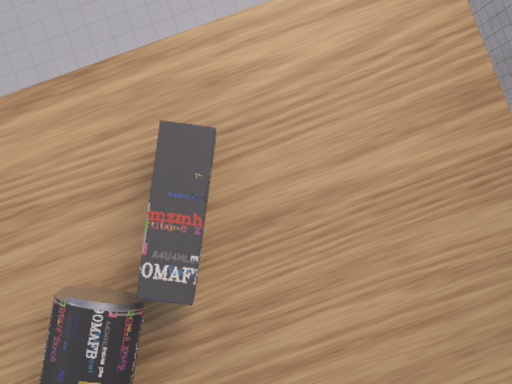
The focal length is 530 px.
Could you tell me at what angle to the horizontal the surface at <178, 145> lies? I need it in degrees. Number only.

0

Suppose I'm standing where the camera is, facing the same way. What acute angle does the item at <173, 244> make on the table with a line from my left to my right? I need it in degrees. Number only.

83

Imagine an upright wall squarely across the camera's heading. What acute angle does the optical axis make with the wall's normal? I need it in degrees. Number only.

85

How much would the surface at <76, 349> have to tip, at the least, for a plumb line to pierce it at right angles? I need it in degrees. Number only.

8

